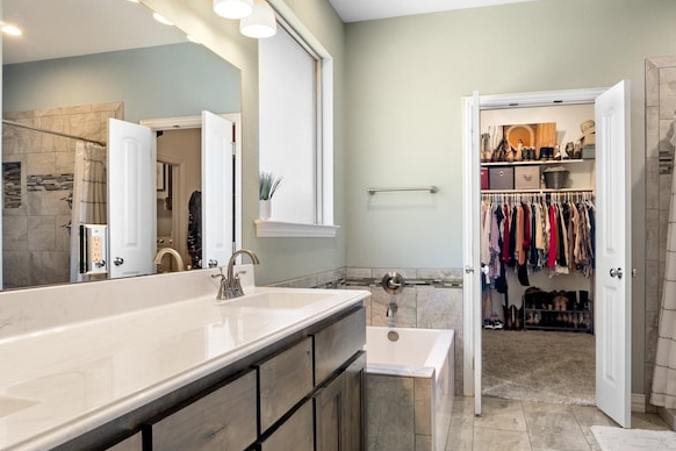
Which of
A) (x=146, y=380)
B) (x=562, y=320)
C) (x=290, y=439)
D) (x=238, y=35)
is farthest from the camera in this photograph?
(x=562, y=320)

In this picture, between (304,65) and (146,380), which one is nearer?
(146,380)

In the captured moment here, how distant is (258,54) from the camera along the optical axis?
2358 millimetres

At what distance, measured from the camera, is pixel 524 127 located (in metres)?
5.70

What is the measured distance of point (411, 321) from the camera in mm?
3608

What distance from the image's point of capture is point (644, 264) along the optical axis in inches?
127

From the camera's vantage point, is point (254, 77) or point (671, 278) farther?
point (671, 278)

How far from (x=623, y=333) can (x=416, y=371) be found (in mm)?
1492

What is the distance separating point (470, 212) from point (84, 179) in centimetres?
268

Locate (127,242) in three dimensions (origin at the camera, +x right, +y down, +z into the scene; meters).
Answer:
(-0.63, 0.05, 1.48)

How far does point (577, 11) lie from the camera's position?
3.35 metres

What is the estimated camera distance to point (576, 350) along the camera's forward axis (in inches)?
187

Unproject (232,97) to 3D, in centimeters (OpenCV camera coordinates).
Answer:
(-44, -54, 209)

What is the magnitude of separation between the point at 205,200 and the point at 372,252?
2.01 meters

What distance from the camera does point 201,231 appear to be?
6.14ft

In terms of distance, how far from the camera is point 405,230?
366 centimetres

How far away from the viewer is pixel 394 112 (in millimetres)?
3668

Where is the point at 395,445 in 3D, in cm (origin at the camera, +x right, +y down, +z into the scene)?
(26, 99, 223)

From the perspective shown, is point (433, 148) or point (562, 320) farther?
point (562, 320)

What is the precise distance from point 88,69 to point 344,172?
249cm

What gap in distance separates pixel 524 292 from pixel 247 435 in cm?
527

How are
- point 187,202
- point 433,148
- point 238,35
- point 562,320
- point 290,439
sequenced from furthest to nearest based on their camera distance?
point 562,320 > point 433,148 > point 238,35 > point 187,202 > point 290,439

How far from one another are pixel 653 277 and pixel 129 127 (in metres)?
3.23
